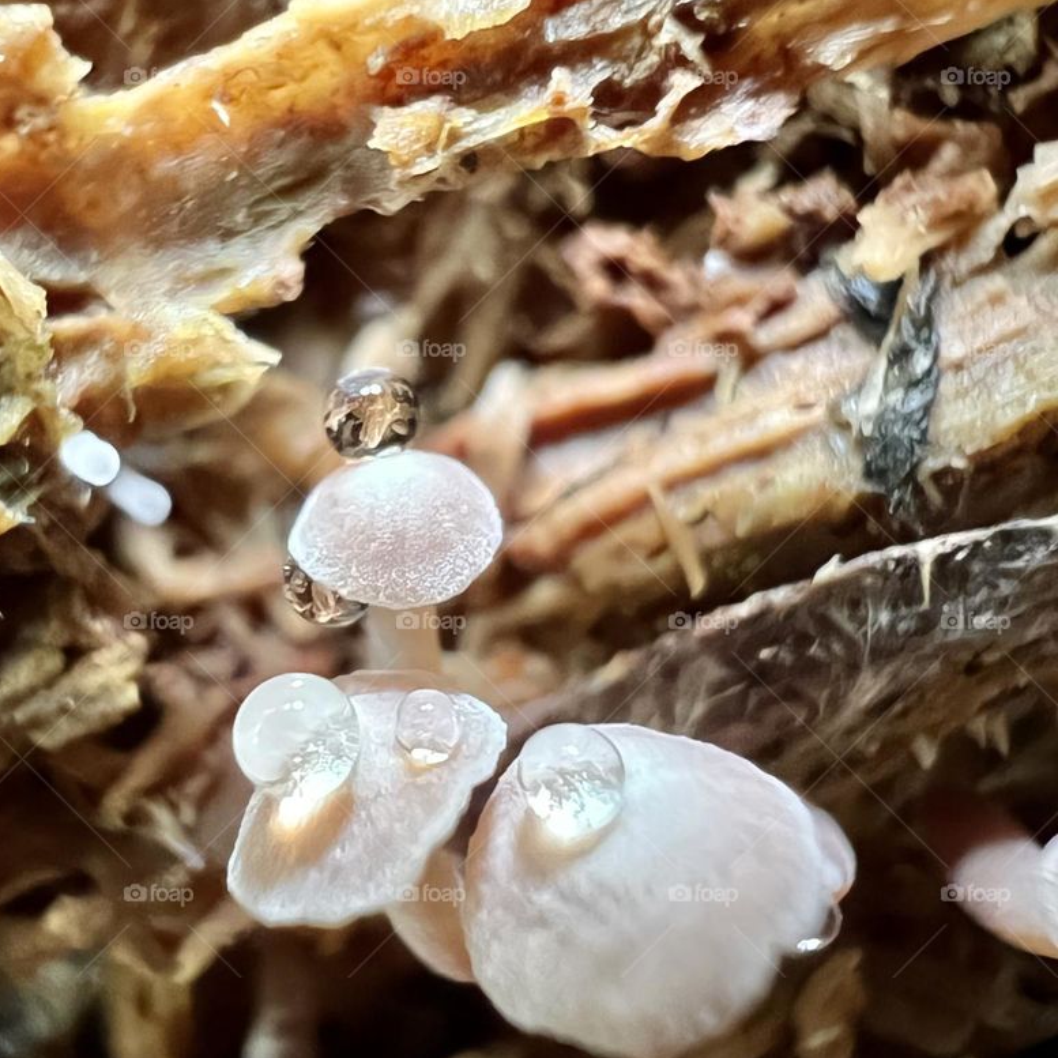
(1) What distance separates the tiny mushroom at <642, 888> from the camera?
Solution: About 26 mm from the camera.
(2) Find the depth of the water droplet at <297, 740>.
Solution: Roughly 27 mm.
